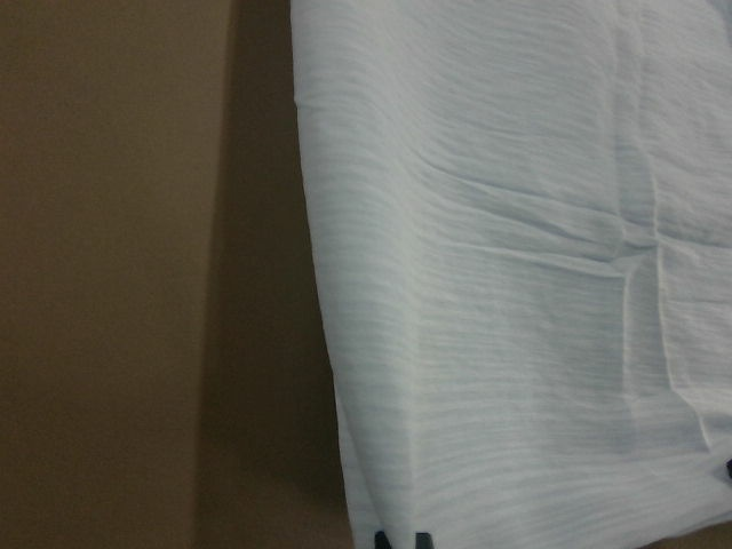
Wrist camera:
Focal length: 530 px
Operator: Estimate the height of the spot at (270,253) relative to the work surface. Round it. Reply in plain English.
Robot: Its height is 0 centimetres.
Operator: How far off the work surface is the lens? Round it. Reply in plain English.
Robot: It's 20 centimetres up.
